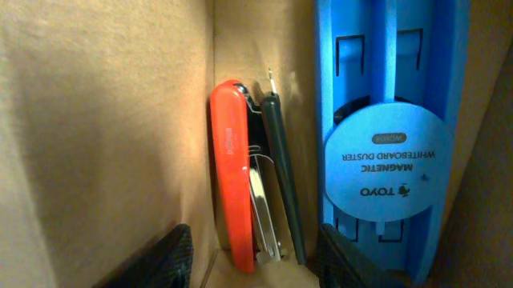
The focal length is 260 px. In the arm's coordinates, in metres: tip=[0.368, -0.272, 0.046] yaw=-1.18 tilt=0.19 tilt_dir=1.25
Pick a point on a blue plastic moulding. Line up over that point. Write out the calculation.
Blue plastic moulding: at (390, 50)
Where the gripper would land: (265, 189)
Error right in the picture ≈ 0.046 m
Error up in the picture ≈ 0.065 m
Picture right, in the arm's axes = (cos(yaw), sin(yaw)) = (cos(-1.18), sin(-1.18)) = (0.381, -0.925)
Picture up, in the arm's axes = (-sin(yaw), cos(yaw)) = (0.925, 0.381)
Move = error right × picture right + error up × picture up = 0.046 × (0.381, -0.925) + 0.065 × (0.925, 0.381) = (0.078, -0.018) m
New position = tip + move = (0.368, -0.272) + (0.078, -0.018) = (0.446, -0.290) m
Distance to move = √(0.078² + (-0.018)²) = 0.080 m
Lined up before moving (within 0.02 m)? 0.080 ≥ 0.02, so no
